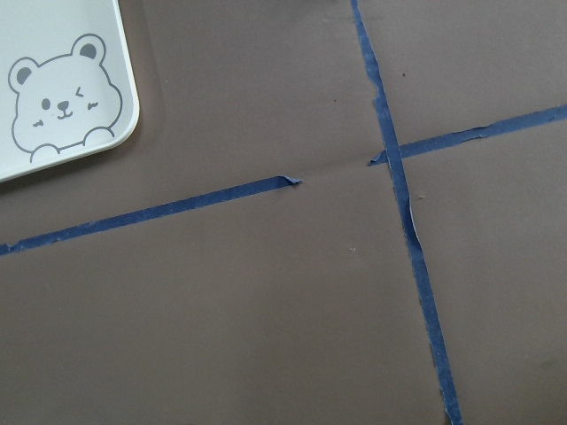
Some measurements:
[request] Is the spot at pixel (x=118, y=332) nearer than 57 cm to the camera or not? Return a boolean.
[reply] true
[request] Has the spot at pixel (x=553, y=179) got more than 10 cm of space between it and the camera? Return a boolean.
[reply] true
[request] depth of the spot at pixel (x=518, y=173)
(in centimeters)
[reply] 29.5 cm
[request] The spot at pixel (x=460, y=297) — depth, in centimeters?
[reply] 29.8 cm
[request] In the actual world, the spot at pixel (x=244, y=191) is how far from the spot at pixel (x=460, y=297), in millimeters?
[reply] 182 mm
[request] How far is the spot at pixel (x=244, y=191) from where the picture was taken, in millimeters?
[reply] 333 mm
